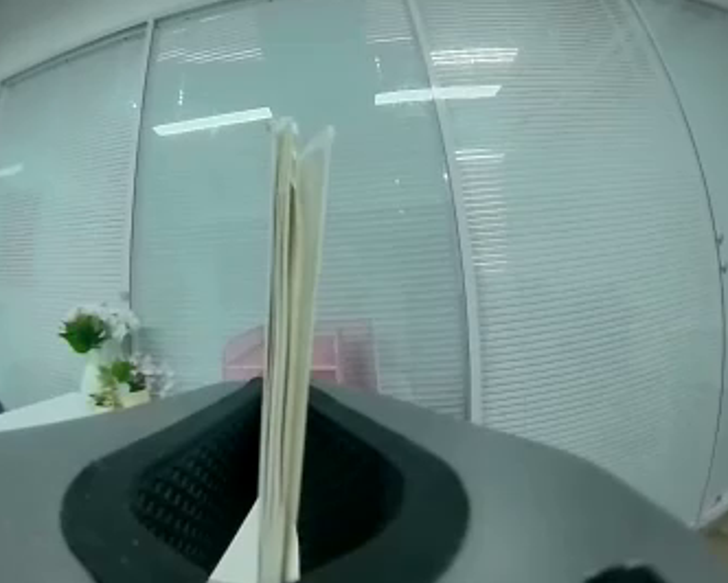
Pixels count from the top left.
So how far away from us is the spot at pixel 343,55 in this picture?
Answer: 100.4 cm.
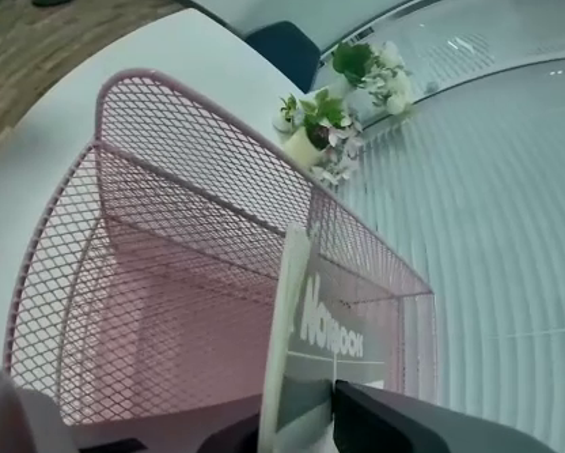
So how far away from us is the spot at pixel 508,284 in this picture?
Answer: 15.0 cm.
